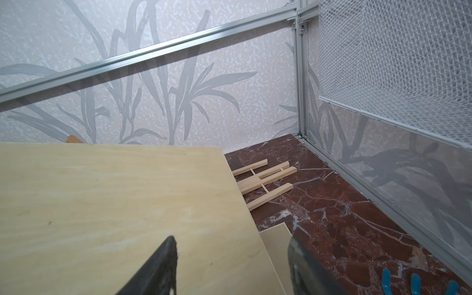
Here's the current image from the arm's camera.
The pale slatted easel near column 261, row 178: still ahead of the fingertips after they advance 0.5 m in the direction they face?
Nope.
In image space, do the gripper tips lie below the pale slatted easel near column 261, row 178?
Yep.
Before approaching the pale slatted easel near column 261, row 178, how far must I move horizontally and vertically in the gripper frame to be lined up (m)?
right 0.088, down 0.207
